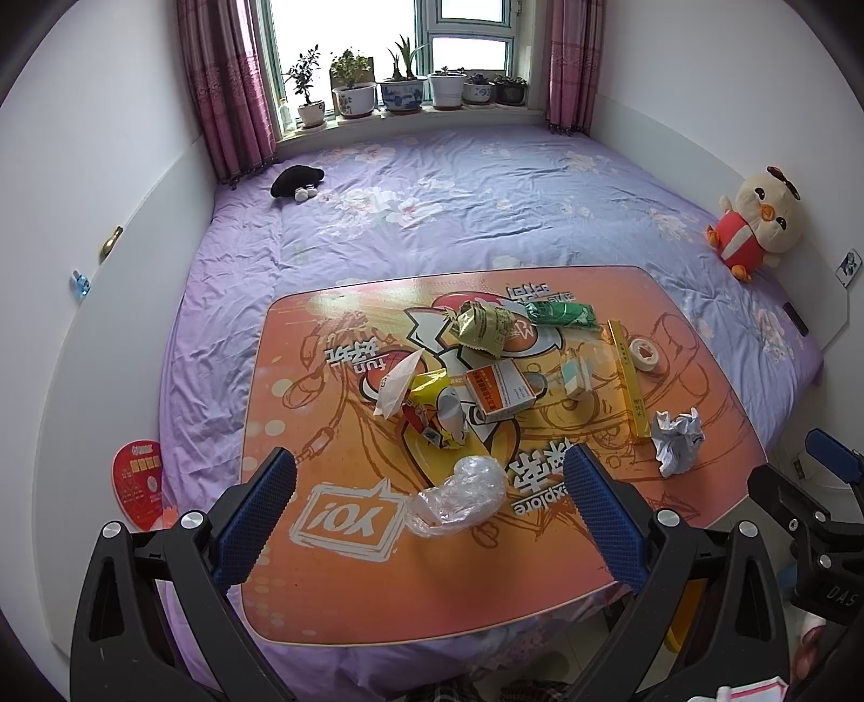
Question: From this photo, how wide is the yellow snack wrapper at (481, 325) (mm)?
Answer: 51

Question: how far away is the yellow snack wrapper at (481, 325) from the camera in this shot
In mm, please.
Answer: 297

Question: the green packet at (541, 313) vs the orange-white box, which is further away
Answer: green packet

